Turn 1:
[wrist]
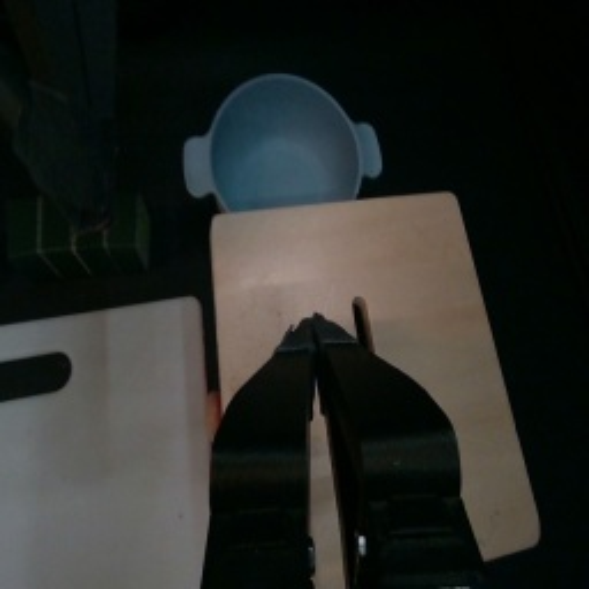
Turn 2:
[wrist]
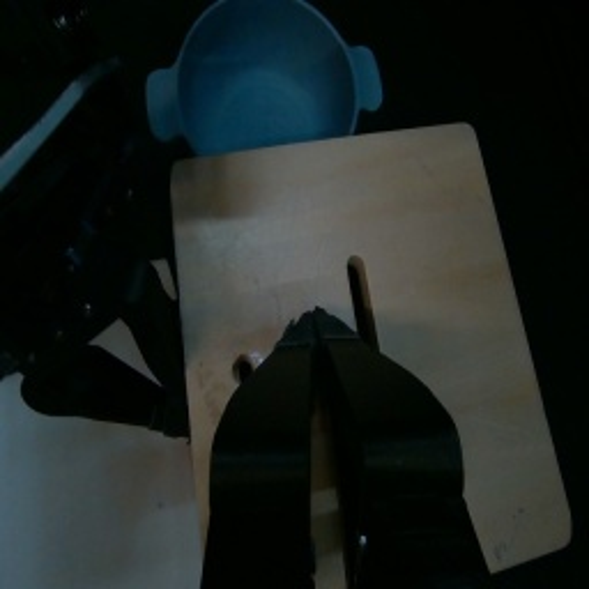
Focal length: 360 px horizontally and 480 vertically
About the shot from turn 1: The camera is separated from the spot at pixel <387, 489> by 71 millimetres.
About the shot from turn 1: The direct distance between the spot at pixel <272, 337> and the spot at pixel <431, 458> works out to 133 millimetres.
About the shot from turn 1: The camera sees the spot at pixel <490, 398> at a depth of 200 millimetres.
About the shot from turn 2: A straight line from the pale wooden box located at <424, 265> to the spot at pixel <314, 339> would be 65 millimetres long.
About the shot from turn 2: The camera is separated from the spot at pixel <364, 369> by 95 millimetres.
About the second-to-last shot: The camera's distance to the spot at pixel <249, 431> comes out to 76 millimetres.
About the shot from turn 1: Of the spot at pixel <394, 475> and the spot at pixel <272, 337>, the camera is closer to the spot at pixel <394, 475>.
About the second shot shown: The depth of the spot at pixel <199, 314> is 140 millimetres.
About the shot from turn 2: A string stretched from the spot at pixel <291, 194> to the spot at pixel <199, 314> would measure 53 millimetres.
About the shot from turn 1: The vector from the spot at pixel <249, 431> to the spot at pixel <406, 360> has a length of 147 millimetres.
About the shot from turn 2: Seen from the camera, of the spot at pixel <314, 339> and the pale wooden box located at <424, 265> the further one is the pale wooden box located at <424, 265>.
